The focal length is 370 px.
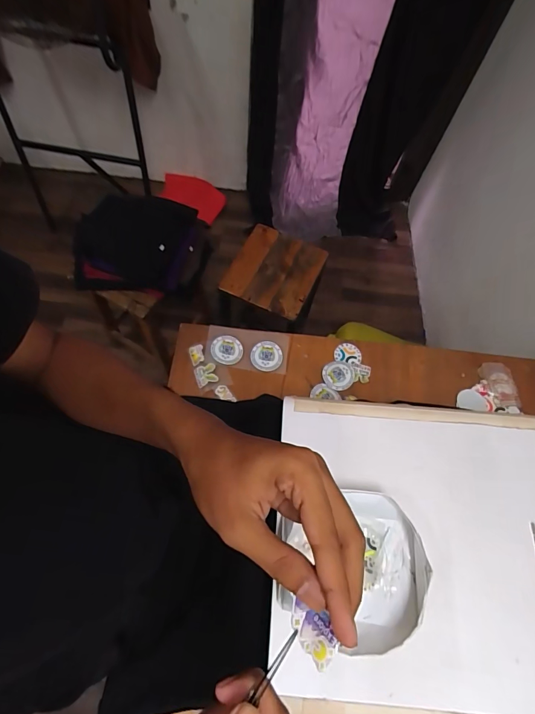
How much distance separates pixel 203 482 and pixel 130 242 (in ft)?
3.33

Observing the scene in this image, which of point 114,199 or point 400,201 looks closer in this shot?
point 114,199

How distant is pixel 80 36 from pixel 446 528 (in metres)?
1.86

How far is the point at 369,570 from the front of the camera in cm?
48.5

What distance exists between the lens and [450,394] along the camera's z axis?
2.662ft

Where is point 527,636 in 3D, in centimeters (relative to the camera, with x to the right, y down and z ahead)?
(33.0, 35.6, 47.5)

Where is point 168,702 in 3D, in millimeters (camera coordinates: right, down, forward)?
(-147, 512, 554)

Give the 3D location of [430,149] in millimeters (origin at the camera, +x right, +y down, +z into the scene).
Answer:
(895, -1141, 2058)

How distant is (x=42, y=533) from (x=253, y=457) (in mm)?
214

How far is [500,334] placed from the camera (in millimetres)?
1800

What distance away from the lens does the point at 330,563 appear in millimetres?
203

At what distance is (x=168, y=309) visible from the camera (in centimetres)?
178.5

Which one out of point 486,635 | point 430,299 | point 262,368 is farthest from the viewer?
point 430,299

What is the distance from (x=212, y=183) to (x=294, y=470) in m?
2.18

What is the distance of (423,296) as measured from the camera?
2067 mm

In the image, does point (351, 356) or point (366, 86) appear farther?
point (366, 86)

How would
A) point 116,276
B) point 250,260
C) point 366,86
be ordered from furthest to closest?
point 366,86
point 250,260
point 116,276

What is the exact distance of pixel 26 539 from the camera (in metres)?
0.30

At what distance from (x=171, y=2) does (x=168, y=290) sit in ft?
3.82

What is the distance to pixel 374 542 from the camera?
50.2 cm

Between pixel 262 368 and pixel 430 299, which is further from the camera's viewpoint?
pixel 430 299

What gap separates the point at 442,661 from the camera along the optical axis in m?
0.46

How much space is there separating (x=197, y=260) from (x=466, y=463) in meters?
0.84
